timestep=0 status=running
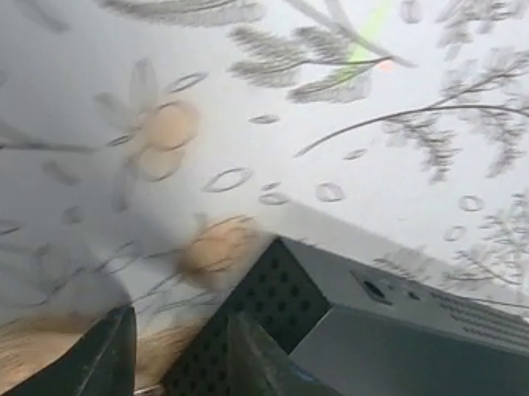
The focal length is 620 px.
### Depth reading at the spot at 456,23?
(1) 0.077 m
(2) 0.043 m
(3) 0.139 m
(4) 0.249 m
3

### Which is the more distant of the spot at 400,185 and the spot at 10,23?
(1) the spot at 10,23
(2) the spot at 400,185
2

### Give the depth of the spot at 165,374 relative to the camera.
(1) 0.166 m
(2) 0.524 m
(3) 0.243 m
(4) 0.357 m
1

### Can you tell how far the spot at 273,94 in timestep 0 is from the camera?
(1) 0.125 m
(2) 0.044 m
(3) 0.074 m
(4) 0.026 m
1

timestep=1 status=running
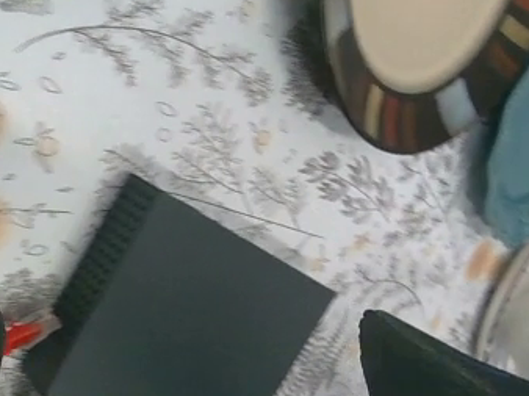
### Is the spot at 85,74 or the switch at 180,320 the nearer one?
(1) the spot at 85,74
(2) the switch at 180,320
1

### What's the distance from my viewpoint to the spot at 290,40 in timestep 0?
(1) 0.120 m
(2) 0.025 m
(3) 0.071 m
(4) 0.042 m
1

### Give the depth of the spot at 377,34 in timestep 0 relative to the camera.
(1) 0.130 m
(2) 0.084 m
1

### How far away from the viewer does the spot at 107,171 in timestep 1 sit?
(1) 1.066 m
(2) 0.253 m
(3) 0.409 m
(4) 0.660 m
2

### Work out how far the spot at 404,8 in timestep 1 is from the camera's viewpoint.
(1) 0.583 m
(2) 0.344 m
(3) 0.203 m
2

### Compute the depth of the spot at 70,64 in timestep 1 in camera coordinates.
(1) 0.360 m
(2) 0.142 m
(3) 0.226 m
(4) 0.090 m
3

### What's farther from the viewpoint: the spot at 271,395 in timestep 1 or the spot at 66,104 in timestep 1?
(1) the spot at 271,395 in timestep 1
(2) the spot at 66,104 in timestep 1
1

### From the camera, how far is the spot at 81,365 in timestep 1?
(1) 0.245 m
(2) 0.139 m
1

